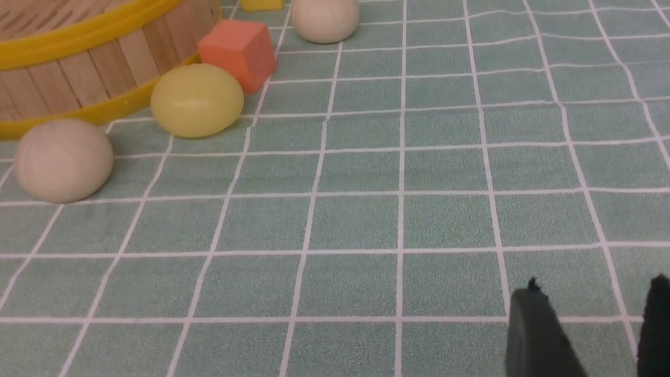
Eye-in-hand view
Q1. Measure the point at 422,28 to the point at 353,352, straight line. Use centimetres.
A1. 28.7

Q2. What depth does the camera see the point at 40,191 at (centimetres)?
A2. 34.5

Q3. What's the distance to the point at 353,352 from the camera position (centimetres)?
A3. 25.7

